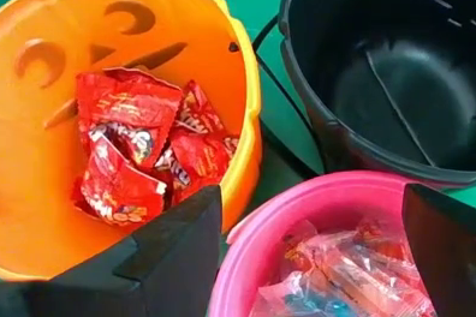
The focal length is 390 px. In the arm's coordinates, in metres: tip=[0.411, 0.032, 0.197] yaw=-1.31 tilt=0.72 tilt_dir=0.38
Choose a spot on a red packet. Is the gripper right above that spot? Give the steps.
Red packet: pixel (122, 192)
Where the gripper would land: (322, 239)
Offset right in the image ~ -0.133 m
Offset up in the image ~ 0.033 m
Image right, in the arm's axes = (cos(yaw), sin(yaw)) = (cos(-1.31), sin(-1.31)) = (0.258, -0.966)
Image up, in the arm's axes = (-sin(yaw), cos(yaw)) = (0.966, 0.258)
Move = offset right * image right + offset up * image up = -0.133 * (0.258, -0.966) + 0.033 * (0.966, 0.258) = (-0.002, 0.137) m
New position = tip + move = (0.411, 0.032) + (-0.002, 0.137) = (0.409, 0.169) m
Length of the move = sqrt((-0.002)**2 + 0.137**2) = 0.137 m
Lined up (within 0.02 m)? 0.137 >= 0.02, so no
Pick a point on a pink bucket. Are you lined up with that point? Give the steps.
Pink bucket: pixel (343, 197)
Where the gripper would land: (322, 239)
Offset right in the image ~ 0.013 m
Offset up in the image ~ 0.021 m
Image right, in the arm's axes = (cos(yaw), sin(yaw)) = (cos(-1.31), sin(-1.31)) = (0.258, -0.966)
Image up, in the arm's axes = (-sin(yaw), cos(yaw)) = (0.966, 0.258)
Move = offset right * image right + offset up * image up = 0.013 * (0.258, -0.966) + 0.021 * (0.966, 0.258) = (0.024, -0.007) m
New position = tip + move = (0.411, 0.032) + (0.024, -0.007) = (0.435, 0.025) m
Length of the move = sqrt(0.024**2 + (-0.007)**2) = 0.025 m
Lined up (within 0.02 m)? 0.025 >= 0.02, so no
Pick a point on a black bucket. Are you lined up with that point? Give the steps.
Black bucket: pixel (463, 43)
Where the gripper would land: (322, 239)
Offset right in the image ~ 0.117 m
Offset up in the image ~ 0.155 m
Image right, in the arm's axes = (cos(yaw), sin(yaw)) = (cos(-1.31), sin(-1.31)) = (0.258, -0.966)
Image up, in the arm's axes = (-sin(yaw), cos(yaw)) = (0.966, 0.258)
Move = offset right * image right + offset up * image up = 0.117 * (0.258, -0.966) + 0.155 * (0.966, 0.258) = (0.180, -0.073) m
New position = tip + move = (0.411, 0.032) + (0.180, -0.073) = (0.591, -0.041) m
Length of the move = sqrt(0.180**2 + (-0.073)**2) = 0.194 m
Lined up (within 0.02 m)? 0.194 >= 0.02, so no
